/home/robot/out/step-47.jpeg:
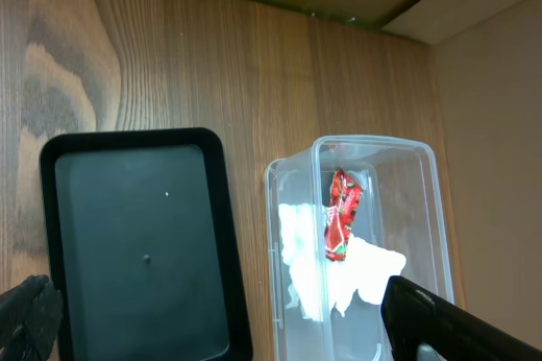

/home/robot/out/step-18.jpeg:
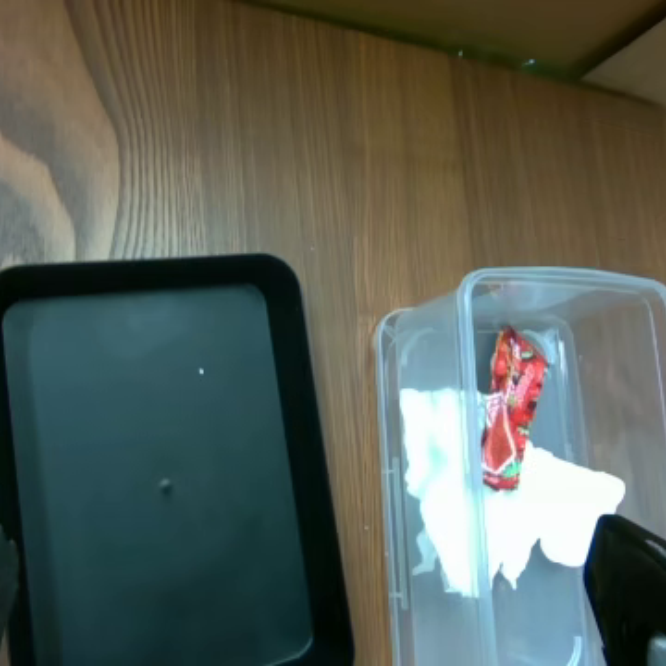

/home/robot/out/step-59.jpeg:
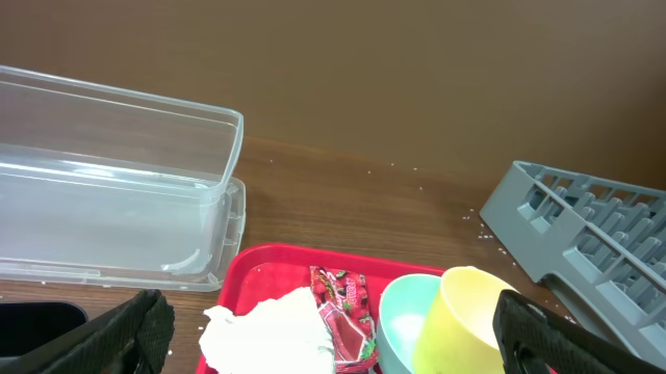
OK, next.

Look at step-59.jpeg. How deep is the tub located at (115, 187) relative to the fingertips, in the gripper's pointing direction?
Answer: Roughly 10.3 inches ahead of the tips.
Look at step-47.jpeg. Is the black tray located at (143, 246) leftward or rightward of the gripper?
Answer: Left, as far as I can tell.
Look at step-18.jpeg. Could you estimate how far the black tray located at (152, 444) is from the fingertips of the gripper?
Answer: The gap is 11.6 inches.
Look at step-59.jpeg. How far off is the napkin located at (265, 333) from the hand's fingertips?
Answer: It measures 8.0 inches.
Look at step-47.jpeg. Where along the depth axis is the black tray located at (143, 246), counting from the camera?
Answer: Depth: 14.7 inches.
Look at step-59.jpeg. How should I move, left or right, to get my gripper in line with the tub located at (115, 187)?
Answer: Left for the tub located at (115, 187).
